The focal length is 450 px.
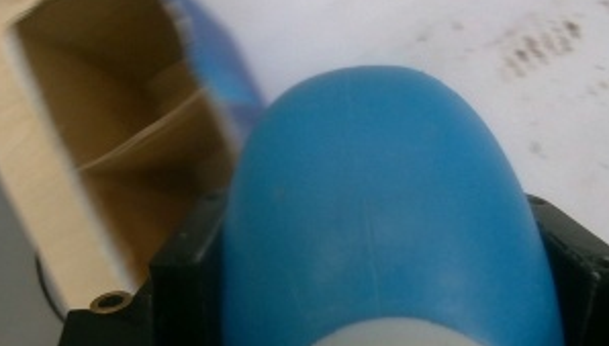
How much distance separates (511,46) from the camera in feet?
1.245

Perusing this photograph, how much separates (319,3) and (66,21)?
0.207 meters

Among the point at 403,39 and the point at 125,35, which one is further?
the point at 403,39

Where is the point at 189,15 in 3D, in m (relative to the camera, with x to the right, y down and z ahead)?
(-0.071, -0.097, 0.285)

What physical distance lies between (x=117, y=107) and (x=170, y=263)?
12.73 inches

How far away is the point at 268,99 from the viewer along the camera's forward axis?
42.0cm

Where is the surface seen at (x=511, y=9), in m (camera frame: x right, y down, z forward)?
(0.178, -0.140, 0.380)

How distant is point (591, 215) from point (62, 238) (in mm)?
520

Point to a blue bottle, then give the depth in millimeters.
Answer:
[383,234], 68 millimeters

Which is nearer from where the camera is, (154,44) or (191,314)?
(191,314)

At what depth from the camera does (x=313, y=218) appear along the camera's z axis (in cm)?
7.2

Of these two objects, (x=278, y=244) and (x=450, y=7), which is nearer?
(x=278, y=244)

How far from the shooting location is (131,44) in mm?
367

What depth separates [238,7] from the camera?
426 mm

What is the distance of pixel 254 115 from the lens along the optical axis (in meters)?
0.339

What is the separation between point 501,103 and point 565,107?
0.172 ft

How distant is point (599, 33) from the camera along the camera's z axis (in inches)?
14.43

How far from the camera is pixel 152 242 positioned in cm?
31.0
